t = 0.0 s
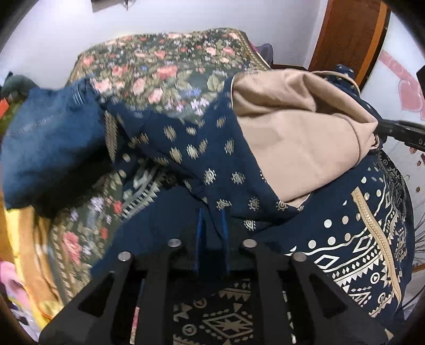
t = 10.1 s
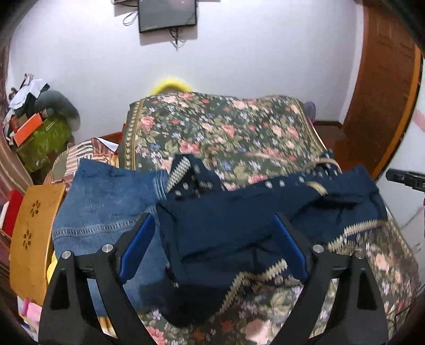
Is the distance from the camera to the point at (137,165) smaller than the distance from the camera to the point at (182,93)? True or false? True.
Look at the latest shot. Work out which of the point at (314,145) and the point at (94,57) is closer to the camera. point at (314,145)
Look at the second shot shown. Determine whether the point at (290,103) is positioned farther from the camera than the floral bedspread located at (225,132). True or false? True.
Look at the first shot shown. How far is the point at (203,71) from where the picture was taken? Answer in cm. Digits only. 26.6
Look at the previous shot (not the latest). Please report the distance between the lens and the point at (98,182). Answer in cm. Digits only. 23.5
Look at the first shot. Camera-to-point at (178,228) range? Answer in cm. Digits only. 13.3
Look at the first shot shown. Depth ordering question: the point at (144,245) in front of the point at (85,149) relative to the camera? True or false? True.
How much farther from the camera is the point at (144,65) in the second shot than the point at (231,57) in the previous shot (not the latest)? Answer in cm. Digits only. 46.1
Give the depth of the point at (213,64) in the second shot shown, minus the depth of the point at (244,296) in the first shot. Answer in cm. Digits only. 96.5
